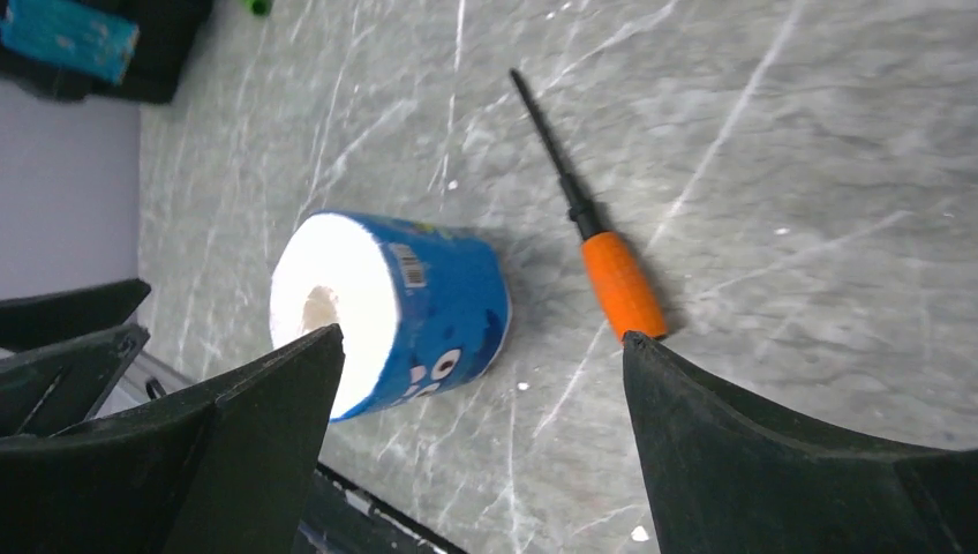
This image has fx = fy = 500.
Operator: The screwdriver seen at x=619, y=283, left of the hand or right of it? Answer in a sentence.
Robot: To bring the tool in line with the screwdriver seen at x=619, y=283, nudge it right.
Operator: What's the depth of the screwdriver seen at x=619, y=283 in this frame? Use inches. Answer in a sentence.
Robot: The z-distance from the camera to the screwdriver seen at x=619, y=283 is 10.1 in.
